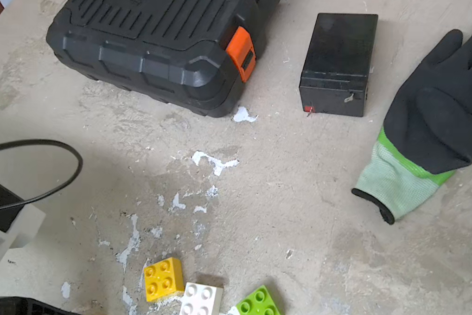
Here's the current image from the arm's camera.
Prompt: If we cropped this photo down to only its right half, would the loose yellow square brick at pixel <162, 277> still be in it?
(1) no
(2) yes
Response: (1) no

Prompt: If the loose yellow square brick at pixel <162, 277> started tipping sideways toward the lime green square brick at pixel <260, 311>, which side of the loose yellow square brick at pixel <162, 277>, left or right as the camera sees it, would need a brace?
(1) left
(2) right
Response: (2) right

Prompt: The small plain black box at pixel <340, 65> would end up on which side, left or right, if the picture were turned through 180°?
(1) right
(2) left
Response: (2) left

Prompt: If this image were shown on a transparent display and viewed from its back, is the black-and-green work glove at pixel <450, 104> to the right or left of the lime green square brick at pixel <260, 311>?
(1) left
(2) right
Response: (1) left

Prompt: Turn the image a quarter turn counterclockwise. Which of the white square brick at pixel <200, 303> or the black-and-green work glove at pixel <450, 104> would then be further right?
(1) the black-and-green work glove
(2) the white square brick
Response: (2) the white square brick

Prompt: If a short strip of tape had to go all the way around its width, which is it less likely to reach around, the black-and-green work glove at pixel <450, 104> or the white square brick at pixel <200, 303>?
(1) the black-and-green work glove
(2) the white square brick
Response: (1) the black-and-green work glove

